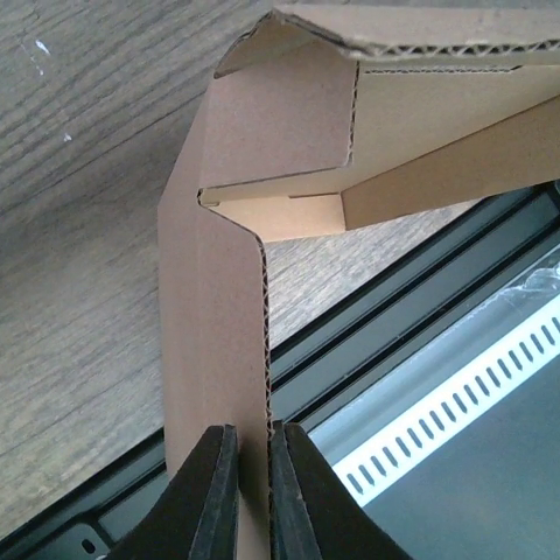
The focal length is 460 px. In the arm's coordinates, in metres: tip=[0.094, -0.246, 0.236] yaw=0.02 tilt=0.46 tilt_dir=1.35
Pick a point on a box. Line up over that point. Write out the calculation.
Box: at (347, 117)
Going straight down, the gripper lands at: (254, 450)
Error right in the picture ≈ 0.015 m
Error up in the picture ≈ 0.065 m
Picture right, in the arm's axes = (cos(yaw), sin(yaw)) = (cos(0.02), sin(0.02)) = (1.000, 0.020)
Picture up, in the arm's axes = (-sin(yaw), cos(yaw)) = (-0.020, 1.000)
Move = error right · picture right + error up · picture up = 0.015 · (1.000, 0.020) + 0.065 · (-0.020, 1.000) = (0.014, 0.065) m
Target = tip + move = (0.094, -0.246) + (0.014, 0.065) = (0.108, -0.181) m
Distance to move = √(0.014² + 0.065²) = 0.066 m
Already lined up (within 0.02 m)? 0.066 ≥ 0.02, so no
